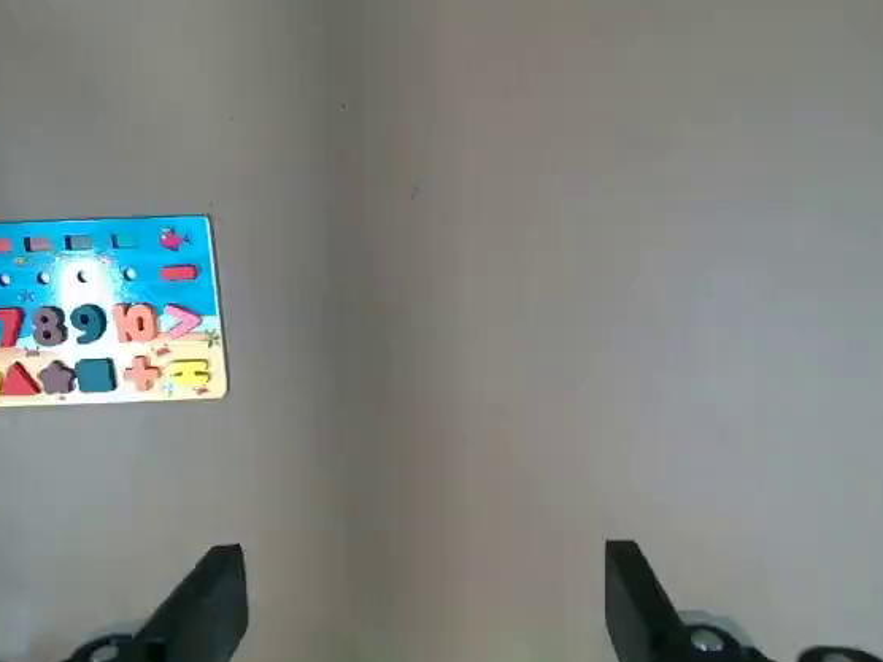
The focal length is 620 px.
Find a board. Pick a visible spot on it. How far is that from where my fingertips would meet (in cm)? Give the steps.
Where the fingertips would meet: pixel (430, 545), depth: about 15.6 cm
Board: pixel (86, 310), depth: about 59.4 cm
Forward = object depth - fingertip depth = 59.4 - 15.6 = 43.8 cm
Right of the fingertips: about -35.9 cm
Down from the fingertips: about -7.4 cm
Straight-line distance = sqrt(forward^2 + right^2 + down^2) = sqrt(43.8^2 + (-35.9)^2 + (-7.4)^2) = 57.1 cm
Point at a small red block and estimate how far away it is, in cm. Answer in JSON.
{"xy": [19, 383], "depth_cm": 60.6}
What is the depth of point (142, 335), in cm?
60.0
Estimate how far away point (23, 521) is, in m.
0.64
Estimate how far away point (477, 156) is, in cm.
57.6
